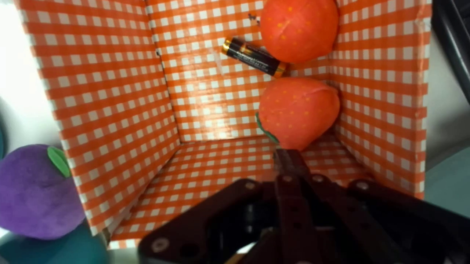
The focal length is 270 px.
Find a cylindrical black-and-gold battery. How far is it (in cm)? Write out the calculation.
Position in the image: (239, 50)
Endpoints: (224, 43), (284, 70)
Apparent size = √((284 − 224)² + (70 − 43)²) = 66 px
Actual size ≈ 5.0 cm
Depth = focal length × actual size ÷ apparent size = 270 × 5.0 ÷ 66 = 20.5 cm
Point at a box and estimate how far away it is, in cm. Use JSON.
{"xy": [154, 99], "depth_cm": 21.2}
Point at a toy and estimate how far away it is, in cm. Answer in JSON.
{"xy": [299, 21], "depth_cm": 16.7}
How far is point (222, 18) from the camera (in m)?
0.206
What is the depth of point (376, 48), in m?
0.150
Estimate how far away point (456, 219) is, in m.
0.097
